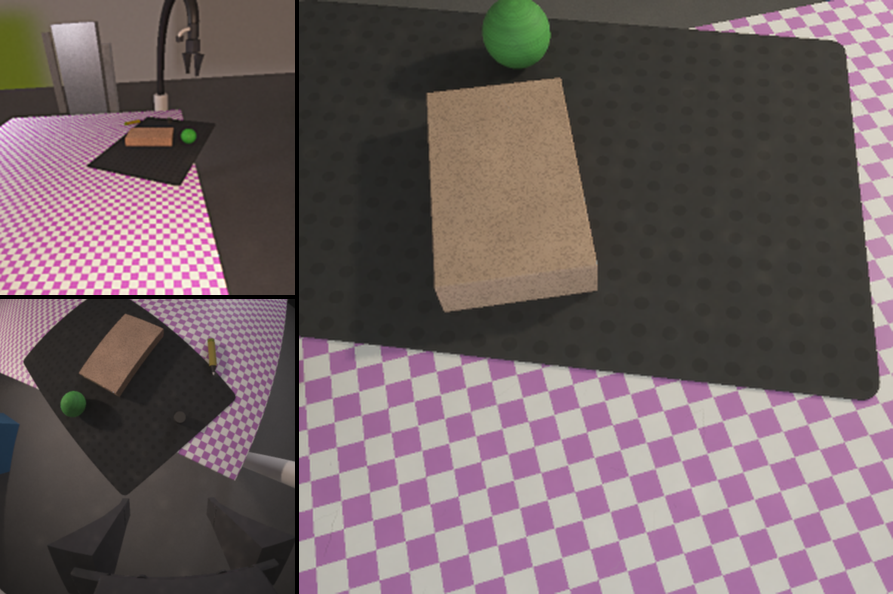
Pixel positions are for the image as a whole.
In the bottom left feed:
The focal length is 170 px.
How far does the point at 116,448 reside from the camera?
1.276 ft

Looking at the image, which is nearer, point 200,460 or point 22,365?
point 200,460

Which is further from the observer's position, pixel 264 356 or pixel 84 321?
pixel 84 321

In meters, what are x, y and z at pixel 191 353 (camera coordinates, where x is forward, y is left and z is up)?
(0.359, -0.105, 0.233)

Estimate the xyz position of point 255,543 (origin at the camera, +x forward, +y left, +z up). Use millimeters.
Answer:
(60, -53, -49)

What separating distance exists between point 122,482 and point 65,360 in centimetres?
37.2

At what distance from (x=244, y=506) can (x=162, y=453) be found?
111.0 centimetres

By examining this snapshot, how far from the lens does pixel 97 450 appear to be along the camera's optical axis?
39.3cm

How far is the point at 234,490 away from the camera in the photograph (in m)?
1.08

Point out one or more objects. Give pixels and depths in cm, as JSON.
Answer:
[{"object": "box", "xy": [121, 353], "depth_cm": 33.9}, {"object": "marker", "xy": [212, 355], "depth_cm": 33.7}, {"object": "cap", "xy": [179, 417], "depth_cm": 34.8}, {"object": "ball", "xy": [73, 404], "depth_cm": 33.3}]

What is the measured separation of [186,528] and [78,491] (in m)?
0.88

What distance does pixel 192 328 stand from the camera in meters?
0.35

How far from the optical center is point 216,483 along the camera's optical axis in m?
1.09

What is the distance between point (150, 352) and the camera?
0.36 metres

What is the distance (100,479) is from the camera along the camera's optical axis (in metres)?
1.16

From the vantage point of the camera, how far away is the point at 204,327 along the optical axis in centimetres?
35.2

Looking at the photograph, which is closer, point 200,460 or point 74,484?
point 200,460

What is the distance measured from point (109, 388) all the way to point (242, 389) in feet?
1.07
